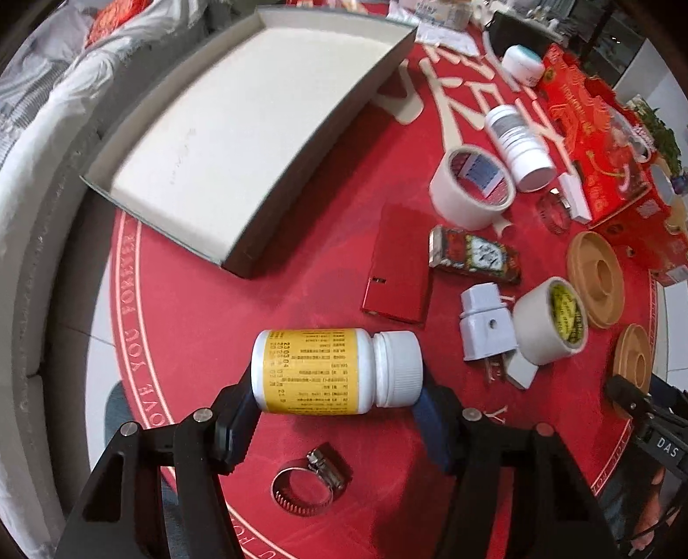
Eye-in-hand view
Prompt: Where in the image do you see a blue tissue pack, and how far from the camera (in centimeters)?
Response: Blue tissue pack not found

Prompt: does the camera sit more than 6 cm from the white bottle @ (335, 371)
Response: Yes

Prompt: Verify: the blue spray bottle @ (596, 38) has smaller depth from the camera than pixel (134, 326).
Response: No blue spray bottle in this image

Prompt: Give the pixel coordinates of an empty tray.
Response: (239, 135)

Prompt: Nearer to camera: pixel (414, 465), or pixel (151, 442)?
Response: pixel (151, 442)

